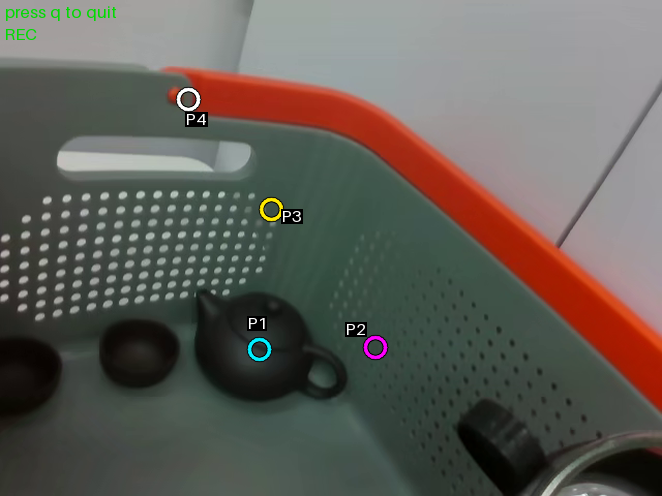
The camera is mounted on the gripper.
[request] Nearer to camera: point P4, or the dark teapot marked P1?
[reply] Point P4.
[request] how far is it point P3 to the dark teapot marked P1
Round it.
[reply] Somewhere around 9 cm.
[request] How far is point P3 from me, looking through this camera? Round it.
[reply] Approximately 40 cm.
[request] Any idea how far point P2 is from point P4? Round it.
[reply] I'd say 19 cm.
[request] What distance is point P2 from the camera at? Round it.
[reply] Maybe 40 cm.
